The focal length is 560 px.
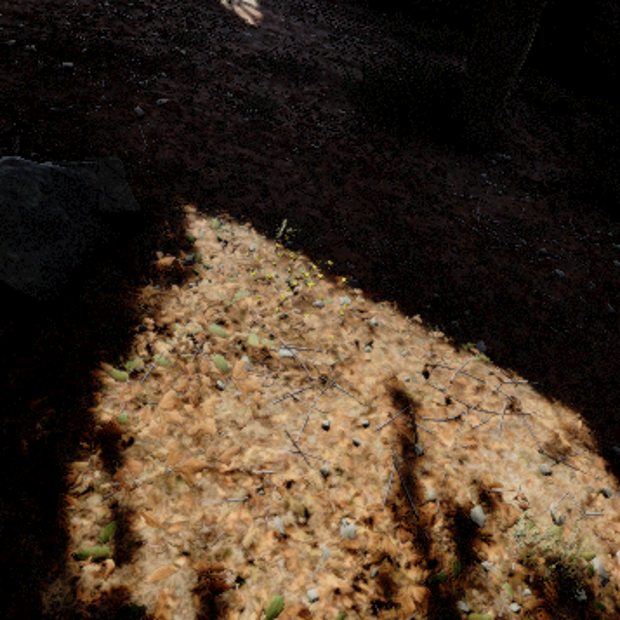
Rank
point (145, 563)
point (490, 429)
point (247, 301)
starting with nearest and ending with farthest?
point (145, 563) → point (490, 429) → point (247, 301)

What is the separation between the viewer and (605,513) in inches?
120

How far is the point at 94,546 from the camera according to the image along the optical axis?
7.65 ft

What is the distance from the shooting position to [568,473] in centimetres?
314

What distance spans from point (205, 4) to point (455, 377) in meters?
6.33

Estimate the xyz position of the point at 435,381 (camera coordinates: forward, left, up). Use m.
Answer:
(3.40, -0.76, -0.41)

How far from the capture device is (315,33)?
297 inches

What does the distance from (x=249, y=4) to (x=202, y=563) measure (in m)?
7.72

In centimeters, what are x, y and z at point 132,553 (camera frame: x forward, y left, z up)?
(235, 70, -95)

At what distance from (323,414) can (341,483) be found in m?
0.39

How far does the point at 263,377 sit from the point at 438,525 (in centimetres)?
114

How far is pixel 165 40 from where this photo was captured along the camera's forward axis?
597cm

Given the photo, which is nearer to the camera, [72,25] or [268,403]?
[268,403]

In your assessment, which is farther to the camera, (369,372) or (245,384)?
(369,372)

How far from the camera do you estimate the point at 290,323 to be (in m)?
3.43

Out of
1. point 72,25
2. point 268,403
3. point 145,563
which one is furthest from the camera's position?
point 72,25

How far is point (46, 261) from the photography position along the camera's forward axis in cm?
314

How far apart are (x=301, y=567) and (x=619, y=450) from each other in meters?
2.03

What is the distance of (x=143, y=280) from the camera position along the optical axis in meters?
3.31

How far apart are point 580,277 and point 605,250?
69 centimetres

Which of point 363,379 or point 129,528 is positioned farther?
point 363,379

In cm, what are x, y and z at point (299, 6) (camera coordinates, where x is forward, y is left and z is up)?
(827, 17, 479)

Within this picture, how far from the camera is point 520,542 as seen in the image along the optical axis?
2754mm
